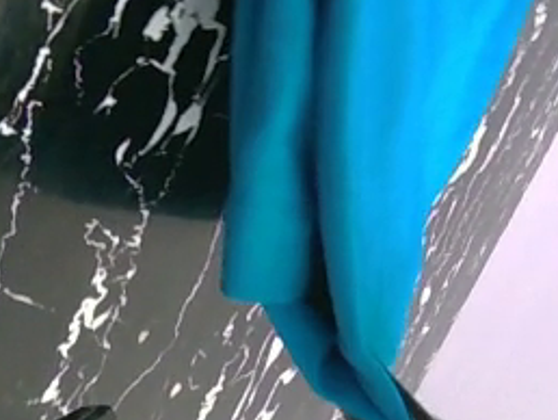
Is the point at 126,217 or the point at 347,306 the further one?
the point at 126,217

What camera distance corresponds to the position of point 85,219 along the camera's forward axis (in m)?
0.205

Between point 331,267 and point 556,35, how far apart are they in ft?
1.285

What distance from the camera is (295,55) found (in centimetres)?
17.7

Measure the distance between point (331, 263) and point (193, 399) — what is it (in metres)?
0.153

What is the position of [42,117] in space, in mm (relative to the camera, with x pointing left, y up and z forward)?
(47, 18, 176)

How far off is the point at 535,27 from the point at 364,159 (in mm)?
326

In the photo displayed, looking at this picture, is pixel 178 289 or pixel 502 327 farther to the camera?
pixel 502 327

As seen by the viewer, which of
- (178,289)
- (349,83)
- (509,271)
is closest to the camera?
(349,83)

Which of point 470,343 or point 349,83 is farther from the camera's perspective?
point 470,343

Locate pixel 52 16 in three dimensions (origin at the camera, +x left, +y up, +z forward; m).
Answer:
(0.041, 0.035, 0.166)

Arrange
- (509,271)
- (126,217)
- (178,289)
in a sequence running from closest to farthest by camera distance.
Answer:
(126,217), (178,289), (509,271)

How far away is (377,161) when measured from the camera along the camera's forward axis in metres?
0.187

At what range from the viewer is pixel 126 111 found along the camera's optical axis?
19.9 cm

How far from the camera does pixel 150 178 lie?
220 millimetres

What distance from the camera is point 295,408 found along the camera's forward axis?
452 mm

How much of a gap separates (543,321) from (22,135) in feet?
2.298

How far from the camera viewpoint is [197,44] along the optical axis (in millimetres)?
209

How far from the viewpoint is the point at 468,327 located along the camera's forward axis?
82.6 cm

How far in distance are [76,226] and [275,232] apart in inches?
1.94

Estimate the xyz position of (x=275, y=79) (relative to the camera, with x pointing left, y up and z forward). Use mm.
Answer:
(0, 26, 178)

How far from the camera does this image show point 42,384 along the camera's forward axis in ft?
0.739

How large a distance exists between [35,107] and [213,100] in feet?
0.205
